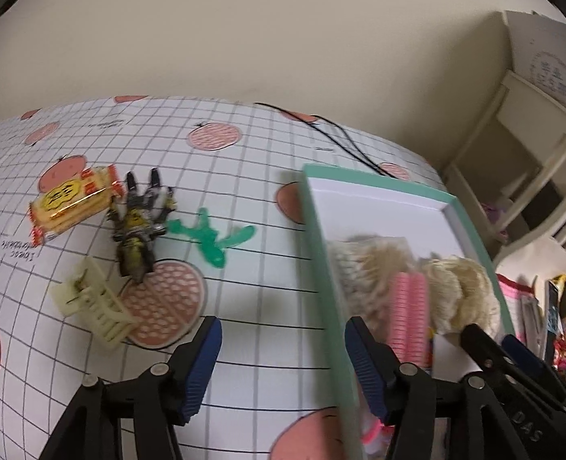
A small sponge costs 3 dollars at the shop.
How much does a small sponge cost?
3 dollars
how far is pixel (105, 333) from pixel (213, 233) in real life
101 mm
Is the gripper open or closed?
The gripper is open.
Which has more distance from the camera: pixel (105, 333) or pixel (321, 367)?
pixel (321, 367)
how far is the spot seen at (408, 314) from pixel (128, 138) in real life
331 mm
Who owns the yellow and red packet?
I can't tell from the photo who owns it.
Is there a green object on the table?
Yes, there is.
